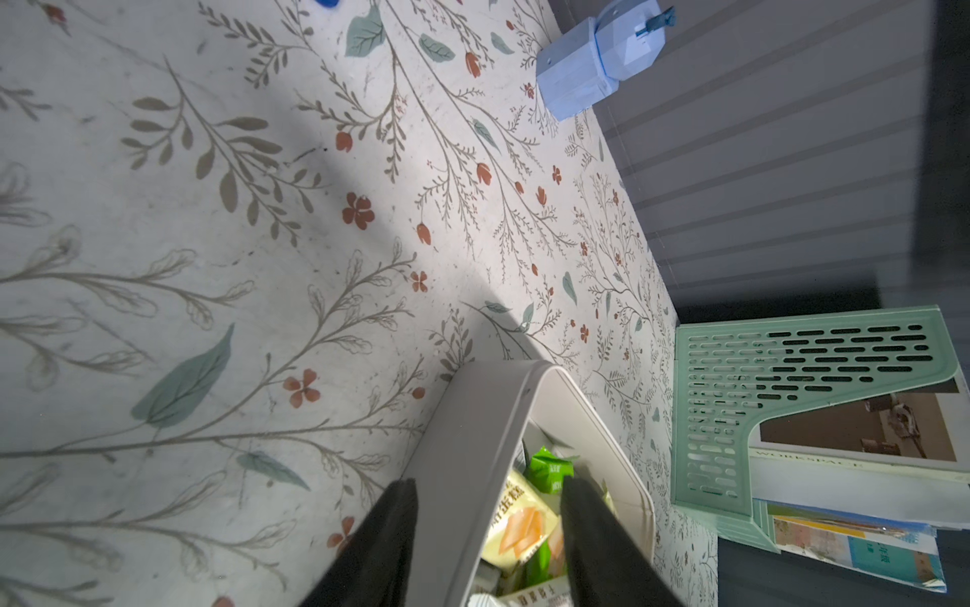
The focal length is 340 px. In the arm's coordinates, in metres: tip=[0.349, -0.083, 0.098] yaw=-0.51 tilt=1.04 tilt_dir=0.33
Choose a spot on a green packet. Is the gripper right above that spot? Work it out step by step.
Green packet: at (547, 471)
Spot straight below the gripper: (343, 458)
Error right in the image ≈ 0.127 m
Error up in the image ≈ -0.022 m
Image right, in the arm's axes = (cos(yaw), sin(yaw)) = (cos(-0.51), sin(-0.51)) = (0.873, -0.488)
Image up, in the arm's axes = (-sin(yaw), cos(yaw)) = (0.488, 0.873)
Move = error right * image right + error up * image up = 0.127 * (0.873, -0.488) + (-0.022) * (0.488, 0.873) = (0.100, -0.081) m
New position = tip + move = (0.349, -0.083) + (0.100, -0.081) = (0.449, -0.164) m
Distance to move = sqrt(0.100^2 + (-0.081)^2) = 0.129 m
Lined up (within 0.02 m)? 0.129 >= 0.02, so no
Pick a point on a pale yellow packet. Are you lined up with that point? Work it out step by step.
Pale yellow packet: at (523, 521)
Spot straight below the gripper: (343, 458)
Error right in the image ≈ 0.085 m
Error up in the image ≈ -0.037 m
Image right, in the arm's axes = (cos(yaw), sin(yaw)) = (cos(-0.51), sin(-0.51)) = (0.873, -0.488)
Image up, in the arm's axes = (-sin(yaw), cos(yaw)) = (0.488, 0.873)
Move = error right * image right + error up * image up = 0.085 * (0.873, -0.488) + (-0.037) * (0.488, 0.873) = (0.056, -0.074) m
New position = tip + move = (0.349, -0.083) + (0.056, -0.074) = (0.405, -0.157) m
Distance to move = sqrt(0.056^2 + (-0.074)^2) = 0.093 m
Lined up (within 0.02 m)? 0.093 >= 0.02, so no
